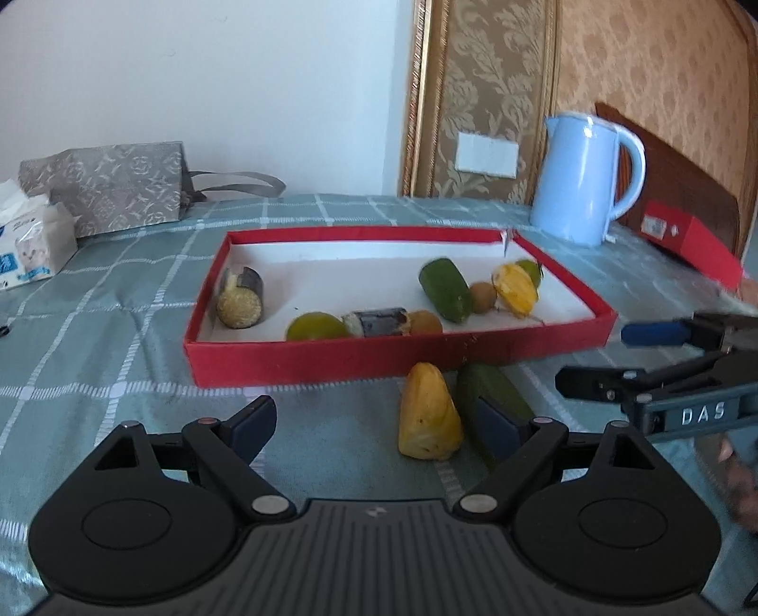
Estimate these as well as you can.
### Which would take more copies to span the length of a table: the switch plate at <482, 155> or the yellow fruit chunk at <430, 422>?
1) the switch plate
2) the yellow fruit chunk
2)

### Nudge the yellow fruit chunk a little rightward in the picture: are the pale blue kettle and the yellow fruit chunk then closer together or further apart?
1) further apart
2) closer together
2)

### If a sonar at the camera pinged, whose echo would come back last, the pale blue kettle or the yellow fruit chunk?
1) the pale blue kettle
2) the yellow fruit chunk
1)

### If a gripper is opened to exactly fit the switch plate at <482, 155> and then used on the yellow fruit chunk, would the opening be too wide or too narrow?
1) too wide
2) too narrow
1)

### To start with the rightmost of the two items in the image, which should the arm pick up, the yellow fruit chunk or the pale blue kettle?
1) the yellow fruit chunk
2) the pale blue kettle
2)

### With fake shallow focus locked on the nearest part of the scene, which of the pale blue kettle or the yellow fruit chunk would look crisper?
1) the pale blue kettle
2) the yellow fruit chunk
2)

